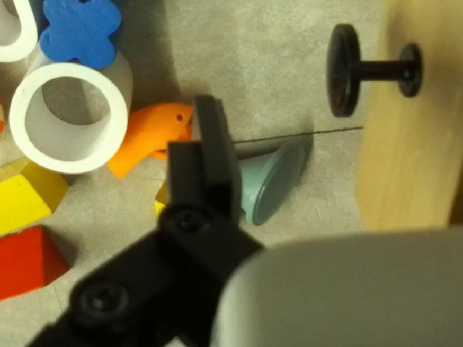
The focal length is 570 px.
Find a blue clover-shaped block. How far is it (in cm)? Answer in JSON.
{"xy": [80, 8], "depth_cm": 26.5}
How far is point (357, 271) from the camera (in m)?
0.076
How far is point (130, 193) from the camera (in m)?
0.364
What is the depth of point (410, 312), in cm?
7.0
